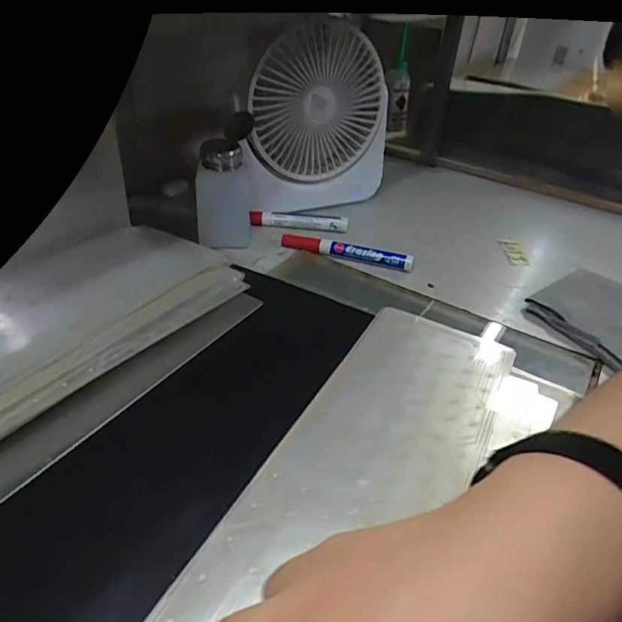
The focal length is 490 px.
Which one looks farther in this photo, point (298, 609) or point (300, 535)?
point (300, 535)

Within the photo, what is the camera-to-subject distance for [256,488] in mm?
285

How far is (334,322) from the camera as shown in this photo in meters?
0.476

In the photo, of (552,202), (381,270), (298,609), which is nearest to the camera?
(298,609)

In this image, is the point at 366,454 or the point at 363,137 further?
the point at 363,137

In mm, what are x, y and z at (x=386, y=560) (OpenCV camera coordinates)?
(26, 87, 171)

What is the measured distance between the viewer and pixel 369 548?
17.9 cm

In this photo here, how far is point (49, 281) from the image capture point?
1.610 ft

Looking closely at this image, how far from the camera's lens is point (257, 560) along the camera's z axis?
25.0 centimetres

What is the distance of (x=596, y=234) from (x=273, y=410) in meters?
0.486

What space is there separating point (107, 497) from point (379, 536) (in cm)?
79.7

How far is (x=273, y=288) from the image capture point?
492 millimetres

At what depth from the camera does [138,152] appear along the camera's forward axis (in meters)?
0.659

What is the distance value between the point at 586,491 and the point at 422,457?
14.2 centimetres

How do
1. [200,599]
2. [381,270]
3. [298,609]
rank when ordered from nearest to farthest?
1. [298,609]
2. [200,599]
3. [381,270]

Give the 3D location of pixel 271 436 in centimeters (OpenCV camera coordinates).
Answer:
(-4.8, 15.3, 59.7)

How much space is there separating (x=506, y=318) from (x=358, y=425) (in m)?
0.203

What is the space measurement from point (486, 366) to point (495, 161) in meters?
0.539

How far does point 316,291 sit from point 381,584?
0.320 meters

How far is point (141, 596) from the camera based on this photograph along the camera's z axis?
0.811 metres

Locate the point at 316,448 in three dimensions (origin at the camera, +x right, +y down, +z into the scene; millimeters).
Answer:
(4, 87, 312)

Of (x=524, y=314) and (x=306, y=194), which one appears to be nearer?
(x=524, y=314)

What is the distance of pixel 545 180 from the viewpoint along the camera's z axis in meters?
0.790
